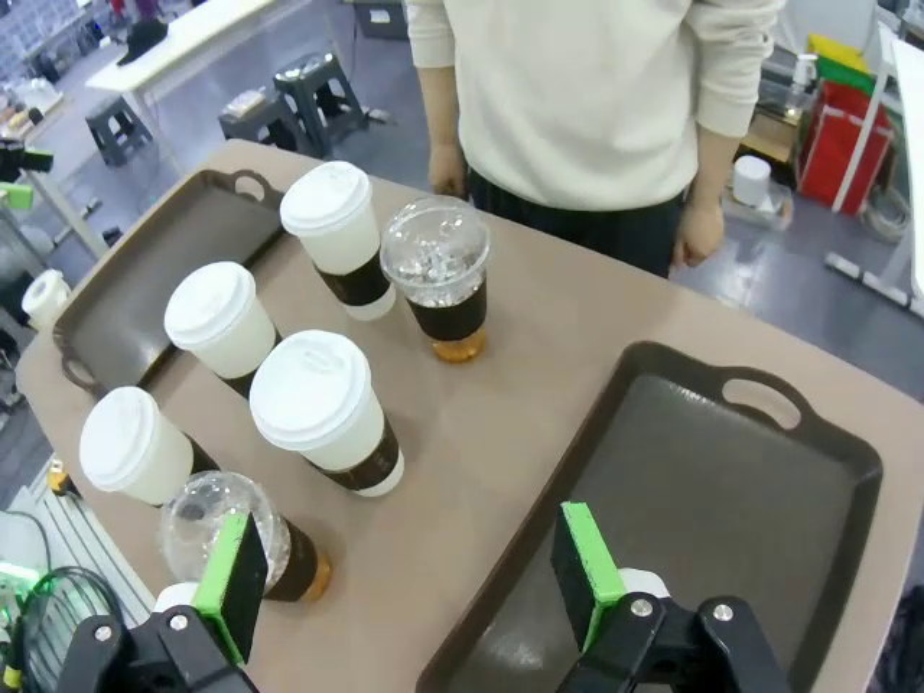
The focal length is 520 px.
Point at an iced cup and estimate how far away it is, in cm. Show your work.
Position in the image: (438, 238)
Opposite edges: (387, 275), (485, 281)
Size in pixels = sqrt((485 - 387)^2 + (281 - 275)^2) = 98 px
Physical size ≈ 8.3 cm
Distance = focal length * physical size / size in pixels = 520 * 8.3 / 98 = 44.0 cm
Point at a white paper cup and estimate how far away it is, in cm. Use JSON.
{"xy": [46, 295], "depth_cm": 149.9}
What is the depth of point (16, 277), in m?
1.80
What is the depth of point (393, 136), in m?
2.27
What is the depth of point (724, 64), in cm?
46.2
